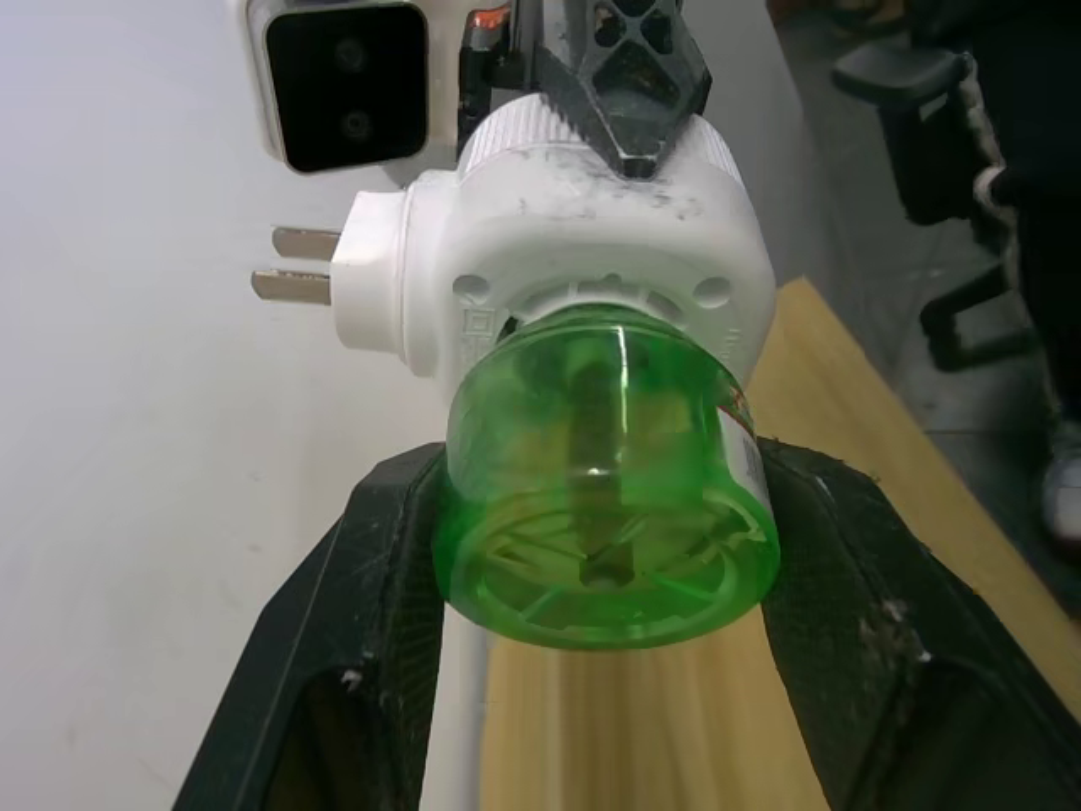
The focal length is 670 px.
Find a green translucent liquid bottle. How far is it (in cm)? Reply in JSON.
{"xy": [598, 499], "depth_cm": 7.3}
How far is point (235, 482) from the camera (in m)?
0.348
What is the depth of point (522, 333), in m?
0.086
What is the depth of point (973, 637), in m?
0.060
